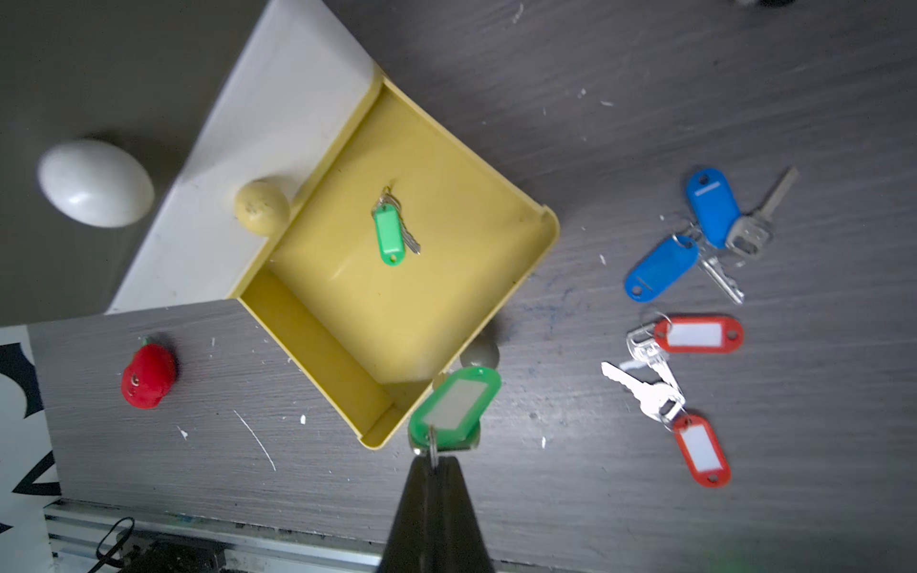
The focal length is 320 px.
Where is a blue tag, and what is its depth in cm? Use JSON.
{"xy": [711, 197], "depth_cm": 19.8}
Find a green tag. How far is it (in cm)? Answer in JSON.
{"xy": [389, 237], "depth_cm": 27.2}
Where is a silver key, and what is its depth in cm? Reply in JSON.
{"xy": [750, 235], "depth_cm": 19.5}
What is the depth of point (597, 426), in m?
0.236
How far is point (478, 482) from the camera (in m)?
0.273
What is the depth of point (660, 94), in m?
0.205
